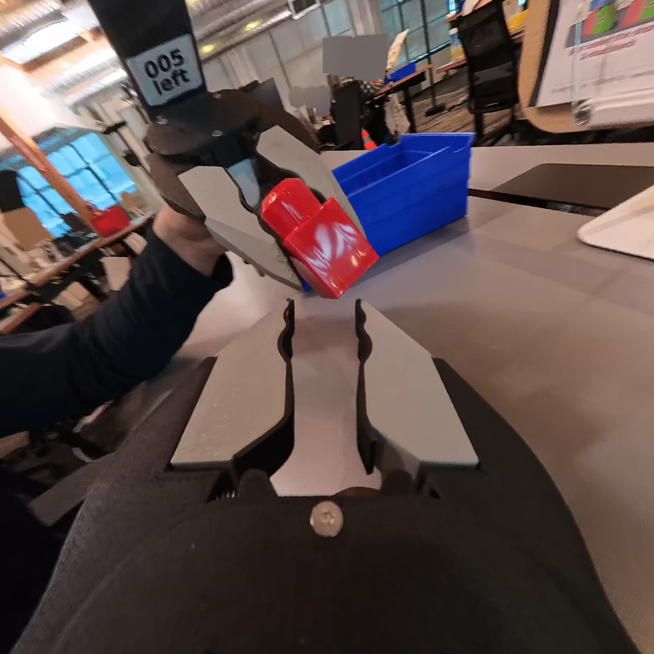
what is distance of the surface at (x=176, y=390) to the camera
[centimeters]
8.0 centimeters
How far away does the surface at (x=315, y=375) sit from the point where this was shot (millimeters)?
285 millimeters
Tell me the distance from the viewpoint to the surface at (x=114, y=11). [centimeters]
13.3 centimeters
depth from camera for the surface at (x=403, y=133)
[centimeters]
376.7 centimeters
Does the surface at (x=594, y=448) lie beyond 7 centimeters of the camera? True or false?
true
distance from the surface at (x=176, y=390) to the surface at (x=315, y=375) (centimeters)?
20.9 centimeters
